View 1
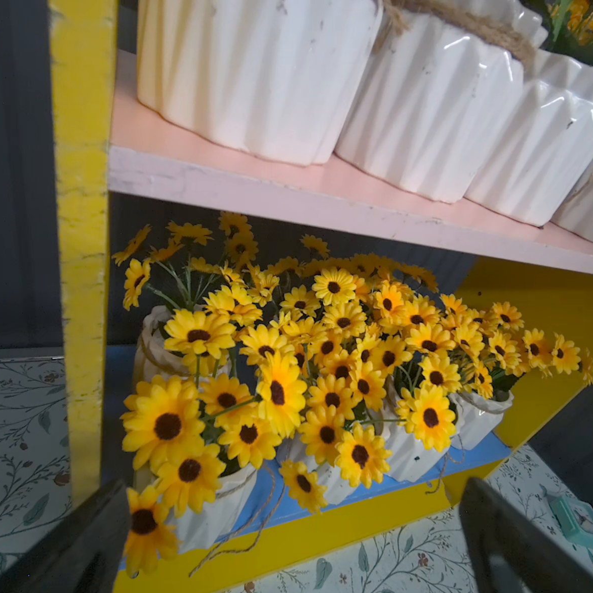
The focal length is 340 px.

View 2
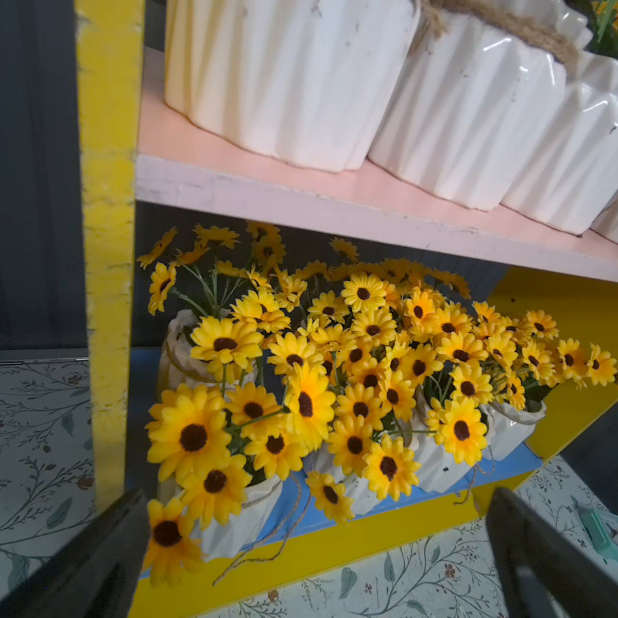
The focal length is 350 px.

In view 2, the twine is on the right.
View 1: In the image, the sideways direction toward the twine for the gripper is right.
